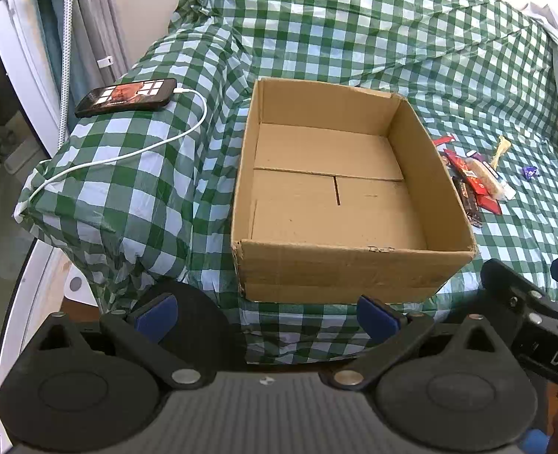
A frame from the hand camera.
**Question:** Need to know if the point at [240, 341] is further from the camera than the point at [258, 439]. Yes or no?
**Answer:** yes

**Question:** Camera distance of the point at [220, 84] in cm? Just the number.
**Answer:** 52.3

**Question:** the depth at the point at [197, 195] in cm? Just the number.
**Answer:** 44.0

